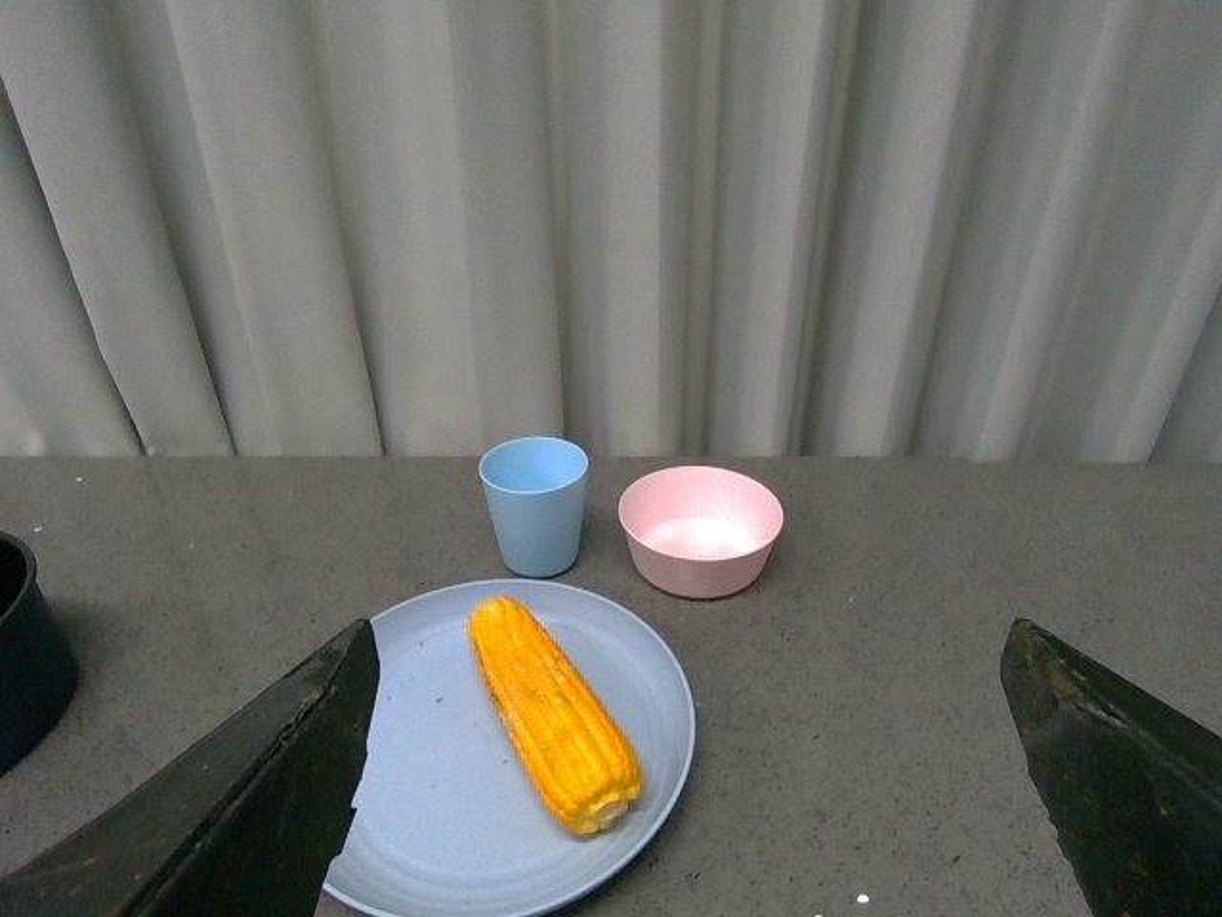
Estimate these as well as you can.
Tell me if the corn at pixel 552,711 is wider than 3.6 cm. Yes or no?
Yes
